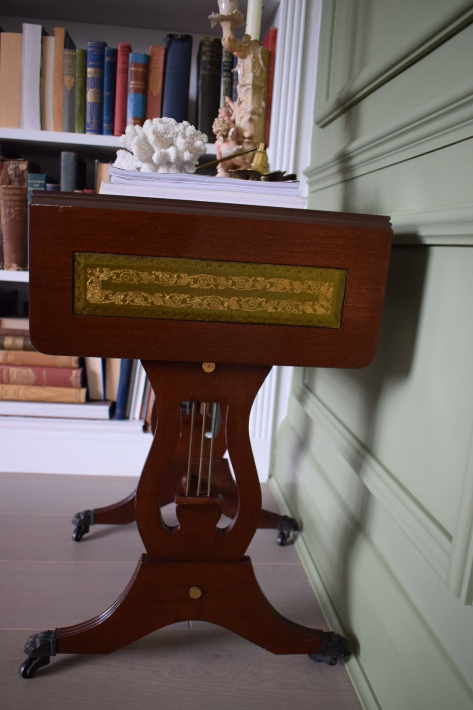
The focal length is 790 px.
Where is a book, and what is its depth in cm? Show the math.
Pixel: (203, 188)
Edges: (103, 182), (304, 198)
Apparent size = sqrt((304 - 103)**2 + (198 - 182)**2) = 202 px
Real size ~ 29.3 cm
Depth = focal length * real size / apparent size = 790 * 29.3 / 202 = 114.6 cm
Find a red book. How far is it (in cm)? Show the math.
Pixel: (271, 74)
Edges: (266, 145), (272, 27)
Apparent size = sqrt((272 - 266)**2 + (145 - 27)**2) = 118 px
Real size ~ 24.9 cm
Depth = focal length * real size / apparent size = 790 * 24.9 / 118 = 166.7 cm
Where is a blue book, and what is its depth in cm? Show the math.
Pixel: (95, 88)
Edges: (93, 133), (96, 42)
Apparent size = sqrt((96 - 93)**2 + (133 - 42)**2) = 91 px
Real size ~ 18.8 cm
Depth = focal length * real size / apparent size = 790 * 18.8 / 91 = 163.2 cm
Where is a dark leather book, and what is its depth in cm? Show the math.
Pixel: (208, 83)
Edges: (208, 141), (210, 37)
Apparent size = sqrt((210 - 208)**2 + (141 - 37)**2) = 104 px
Real size ~ 21.6 cm
Depth = focal length * real size / apparent size = 790 * 21.6 / 104 = 164.1 cm
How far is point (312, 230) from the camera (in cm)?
105.3
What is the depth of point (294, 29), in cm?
161.2
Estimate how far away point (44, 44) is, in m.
1.610
